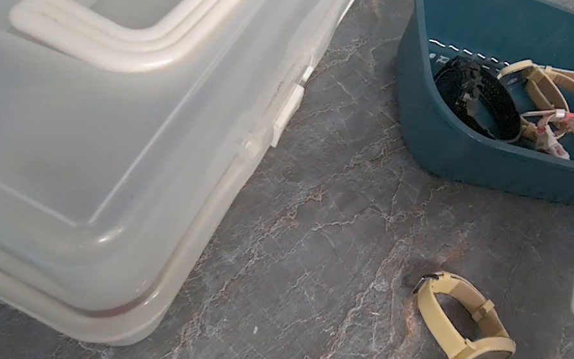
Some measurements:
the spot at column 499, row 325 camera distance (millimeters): 259
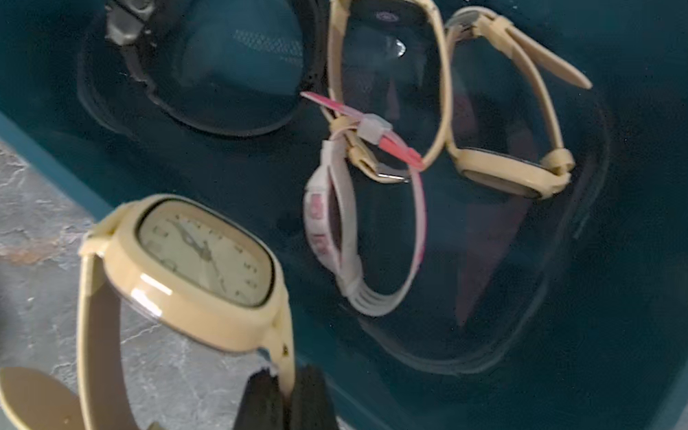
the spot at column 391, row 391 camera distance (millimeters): 166
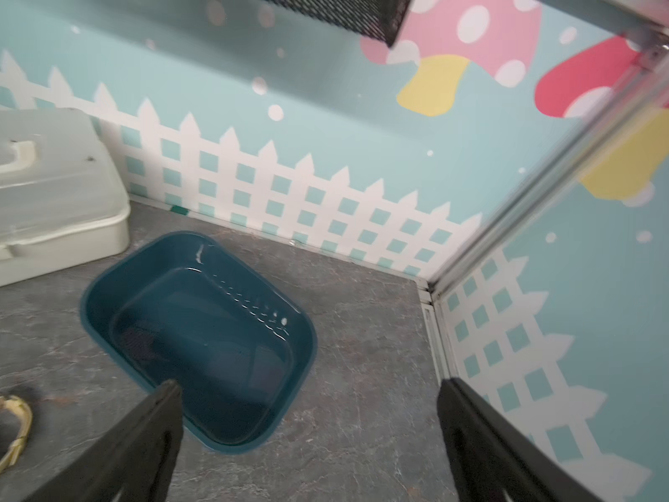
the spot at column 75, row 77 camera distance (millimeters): 358
